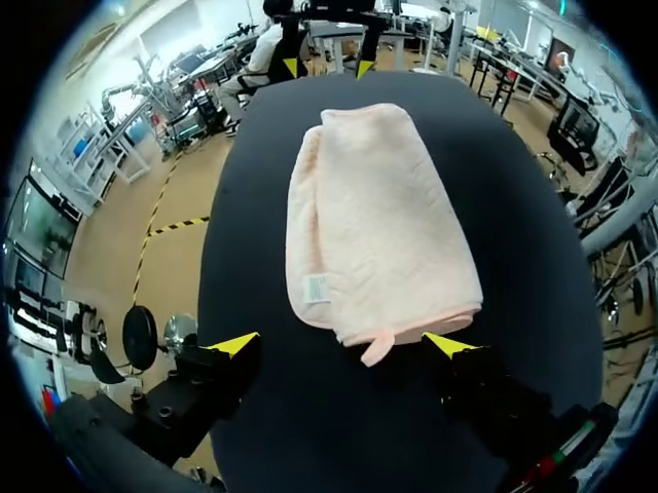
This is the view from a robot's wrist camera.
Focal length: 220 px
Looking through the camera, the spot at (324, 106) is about 40 centimeters away.
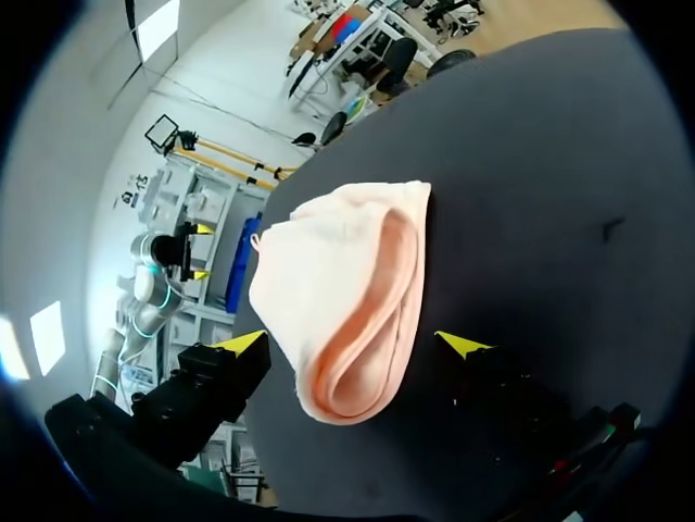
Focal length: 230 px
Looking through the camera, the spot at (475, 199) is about 13 centimeters away.
